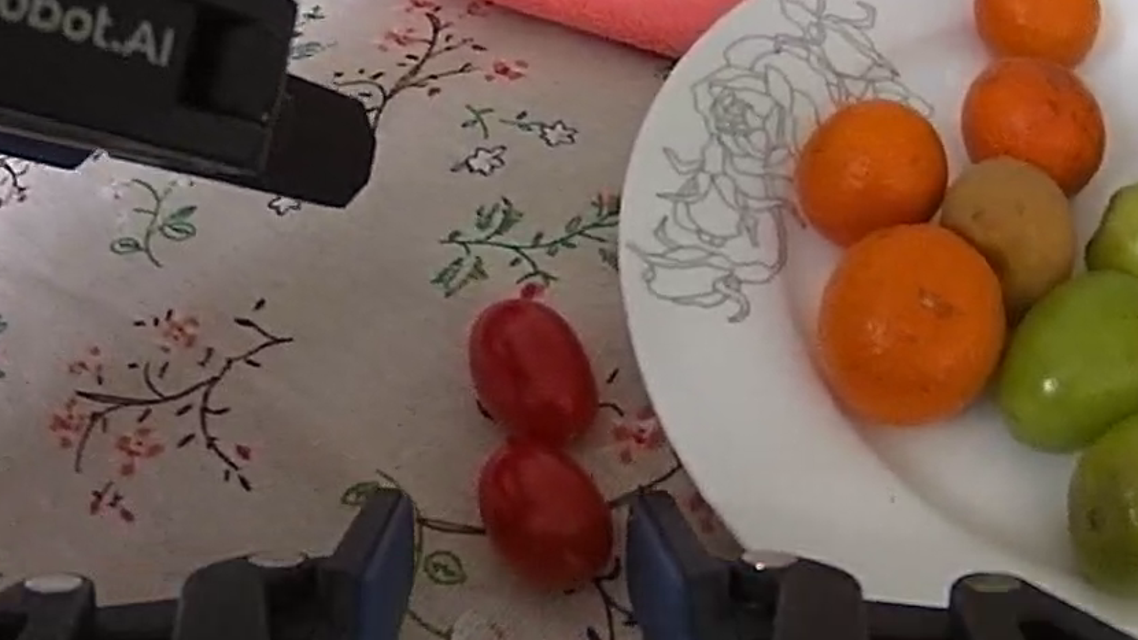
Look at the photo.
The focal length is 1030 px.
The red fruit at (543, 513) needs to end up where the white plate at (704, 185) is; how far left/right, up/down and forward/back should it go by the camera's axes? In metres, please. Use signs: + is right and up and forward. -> (+0.033, +0.056, +0.039)
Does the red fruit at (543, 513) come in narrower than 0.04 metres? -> Yep.
